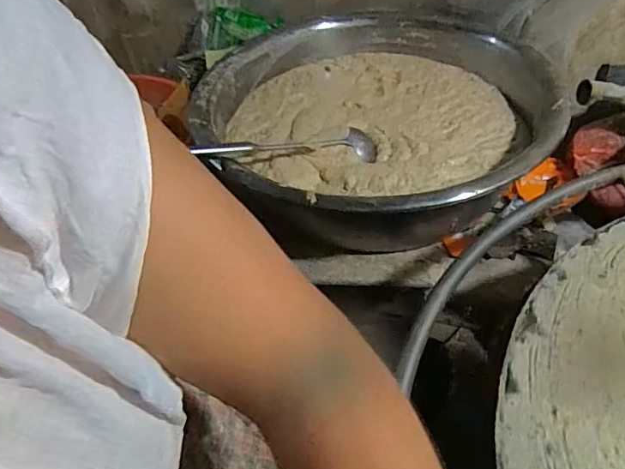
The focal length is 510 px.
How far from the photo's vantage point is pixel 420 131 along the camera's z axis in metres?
0.832

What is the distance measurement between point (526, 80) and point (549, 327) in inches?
23.96

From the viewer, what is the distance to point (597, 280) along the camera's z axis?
456mm

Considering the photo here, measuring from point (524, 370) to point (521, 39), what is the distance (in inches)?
29.85

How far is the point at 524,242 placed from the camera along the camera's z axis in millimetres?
756

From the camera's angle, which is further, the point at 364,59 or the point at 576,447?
the point at 364,59

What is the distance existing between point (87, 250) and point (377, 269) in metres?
0.620

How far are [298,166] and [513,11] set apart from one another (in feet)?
1.766

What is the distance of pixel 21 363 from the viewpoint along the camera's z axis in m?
0.195

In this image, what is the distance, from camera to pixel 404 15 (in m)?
1.036

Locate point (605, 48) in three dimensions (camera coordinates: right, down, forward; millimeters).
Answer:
(627, -399, 993)

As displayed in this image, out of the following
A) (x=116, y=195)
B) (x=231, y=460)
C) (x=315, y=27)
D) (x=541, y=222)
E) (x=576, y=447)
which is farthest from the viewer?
(x=315, y=27)

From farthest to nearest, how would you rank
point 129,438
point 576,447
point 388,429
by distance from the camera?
point 576,447, point 388,429, point 129,438

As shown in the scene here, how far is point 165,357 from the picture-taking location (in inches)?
9.69

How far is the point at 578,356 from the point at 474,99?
1.992 ft

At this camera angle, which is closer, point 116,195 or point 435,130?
point 116,195

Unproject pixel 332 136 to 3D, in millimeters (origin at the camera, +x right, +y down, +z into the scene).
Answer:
(34, -157, 807)

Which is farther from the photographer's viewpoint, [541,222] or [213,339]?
[541,222]

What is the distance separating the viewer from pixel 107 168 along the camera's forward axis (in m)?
0.192

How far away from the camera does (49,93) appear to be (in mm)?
176

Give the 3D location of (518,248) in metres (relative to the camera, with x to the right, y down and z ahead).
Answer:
(0.320, 0.021, 0.750)

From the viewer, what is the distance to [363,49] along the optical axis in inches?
41.74

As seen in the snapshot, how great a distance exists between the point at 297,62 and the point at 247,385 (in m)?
0.875
